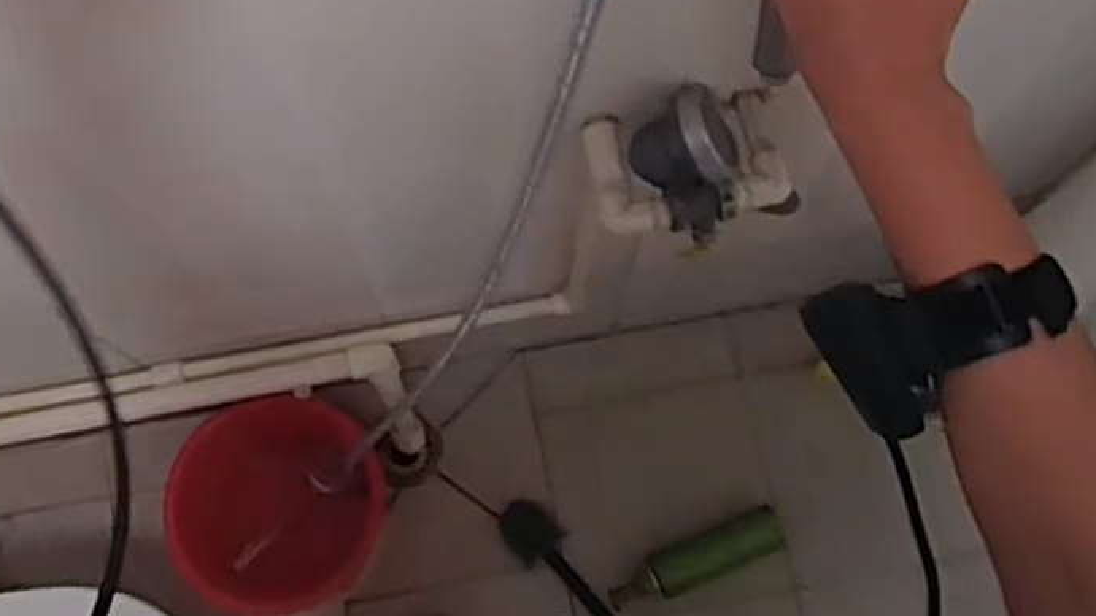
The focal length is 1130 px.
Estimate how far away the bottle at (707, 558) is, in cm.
158.7
